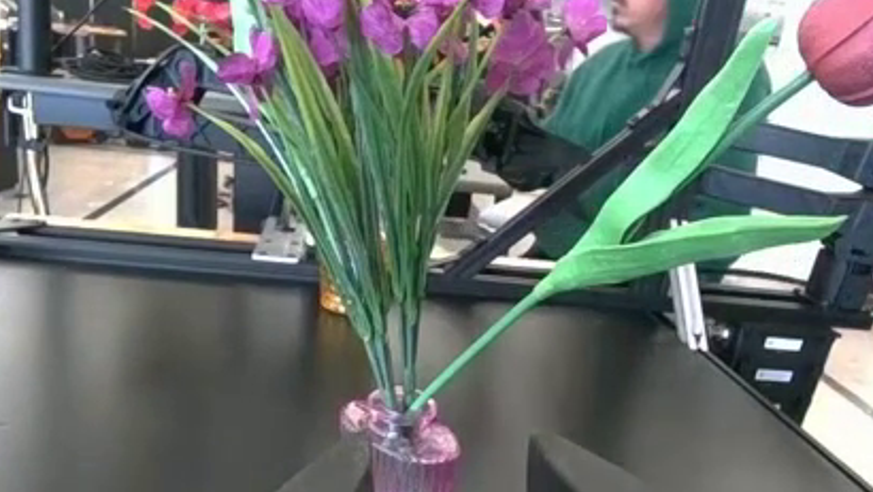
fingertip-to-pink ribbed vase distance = 21 centimetres
